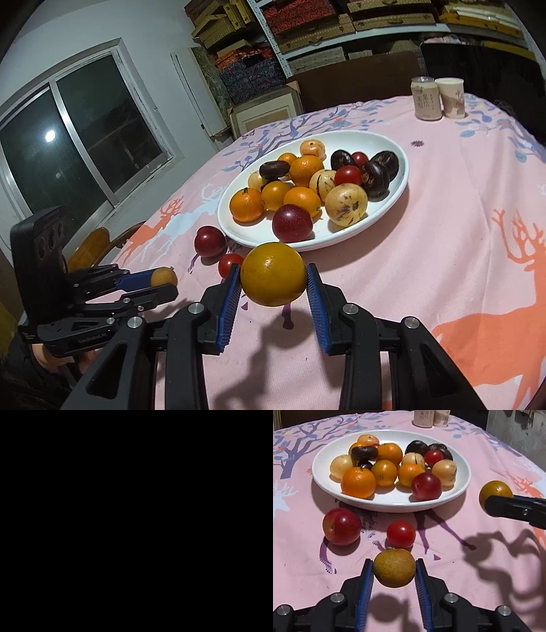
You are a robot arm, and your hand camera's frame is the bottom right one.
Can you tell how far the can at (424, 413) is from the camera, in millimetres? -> 490 millimetres
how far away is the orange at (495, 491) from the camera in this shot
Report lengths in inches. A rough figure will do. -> 6 inches
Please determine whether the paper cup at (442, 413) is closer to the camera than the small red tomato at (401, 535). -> Nope
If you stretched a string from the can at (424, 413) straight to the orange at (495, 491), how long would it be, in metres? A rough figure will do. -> 0.46 metres
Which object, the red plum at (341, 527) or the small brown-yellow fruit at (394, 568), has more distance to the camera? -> The red plum
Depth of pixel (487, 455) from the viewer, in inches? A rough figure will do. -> 16 inches
